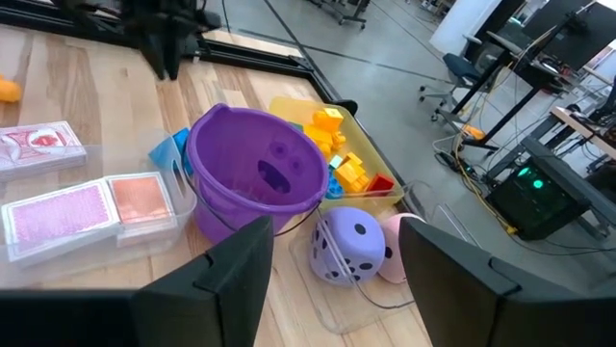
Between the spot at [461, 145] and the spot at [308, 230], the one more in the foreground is the spot at [308, 230].
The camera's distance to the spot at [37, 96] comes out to 45cm.
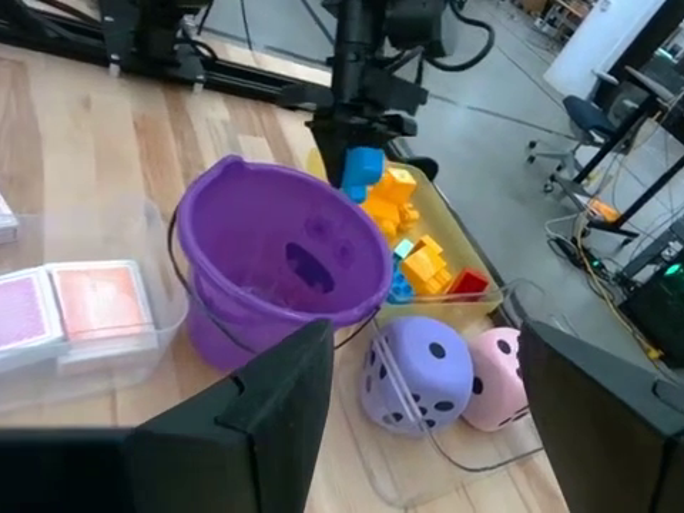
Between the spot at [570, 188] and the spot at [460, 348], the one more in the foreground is the spot at [460, 348].
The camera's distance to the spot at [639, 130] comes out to 324cm.
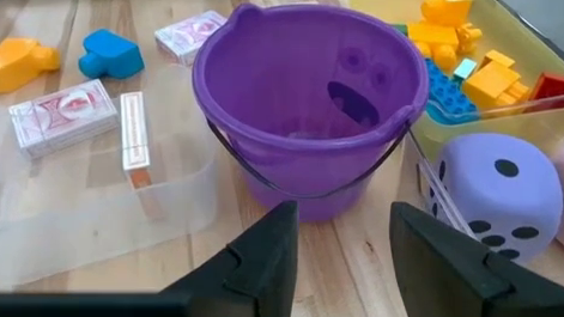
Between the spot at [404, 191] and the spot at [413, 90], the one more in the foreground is the spot at [413, 90].
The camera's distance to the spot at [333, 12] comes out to 33cm.
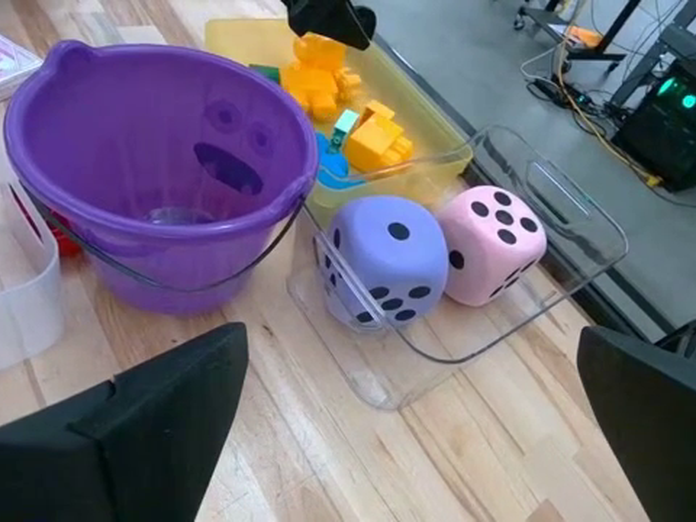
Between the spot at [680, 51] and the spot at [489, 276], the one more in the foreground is the spot at [489, 276].
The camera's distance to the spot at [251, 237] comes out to 26cm.
